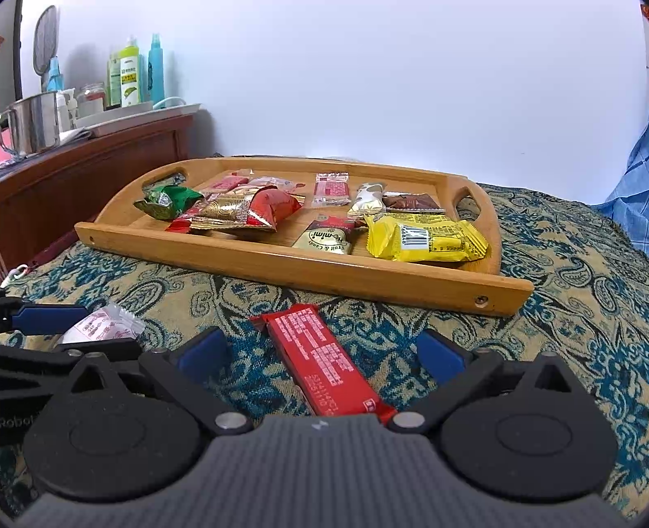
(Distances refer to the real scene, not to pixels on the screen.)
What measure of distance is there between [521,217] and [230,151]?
1.979 ft

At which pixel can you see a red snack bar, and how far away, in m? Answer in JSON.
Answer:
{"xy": [320, 359], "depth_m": 0.130}

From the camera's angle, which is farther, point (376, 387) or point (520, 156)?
point (520, 156)

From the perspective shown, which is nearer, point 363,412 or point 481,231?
point 363,412

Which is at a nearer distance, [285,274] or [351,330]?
[351,330]

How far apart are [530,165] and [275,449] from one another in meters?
0.653

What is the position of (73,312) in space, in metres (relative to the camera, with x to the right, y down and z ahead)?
(-0.155, 0.031, 0.140)

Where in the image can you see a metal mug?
(32, 120)

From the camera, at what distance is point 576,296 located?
180mm

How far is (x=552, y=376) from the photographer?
0.221 ft

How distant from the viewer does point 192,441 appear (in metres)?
0.047

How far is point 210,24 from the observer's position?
49.5cm

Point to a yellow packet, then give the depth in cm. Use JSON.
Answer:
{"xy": [427, 238], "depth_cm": 18.9}

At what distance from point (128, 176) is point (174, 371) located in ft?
1.643

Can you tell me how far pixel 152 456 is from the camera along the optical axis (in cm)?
4.1

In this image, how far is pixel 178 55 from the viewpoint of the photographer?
1.799 ft

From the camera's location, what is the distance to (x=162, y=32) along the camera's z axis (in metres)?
0.517

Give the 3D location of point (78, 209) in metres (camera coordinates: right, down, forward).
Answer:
(-0.366, -0.080, 0.340)

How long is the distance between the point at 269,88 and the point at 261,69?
1.87 inches

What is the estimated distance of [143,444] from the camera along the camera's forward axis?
4.3 centimetres
